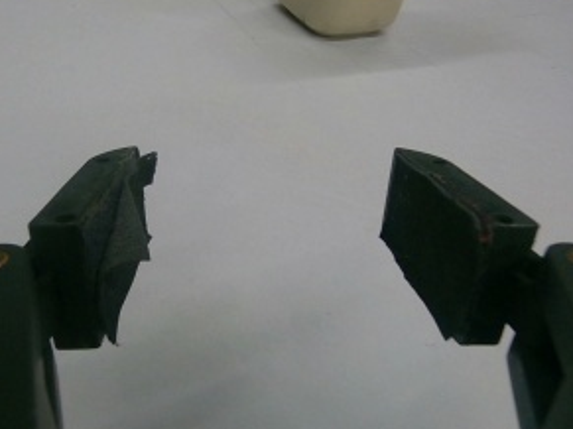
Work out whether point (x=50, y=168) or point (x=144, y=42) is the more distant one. Point (x=144, y=42).
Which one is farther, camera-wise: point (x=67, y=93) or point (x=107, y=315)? Point (x=67, y=93).
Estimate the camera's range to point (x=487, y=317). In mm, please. ~86 mm.
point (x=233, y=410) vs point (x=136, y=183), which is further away Point (x=233, y=410).
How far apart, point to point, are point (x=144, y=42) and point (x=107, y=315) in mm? ~238 mm.
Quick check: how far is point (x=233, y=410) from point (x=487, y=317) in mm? ~79 mm.
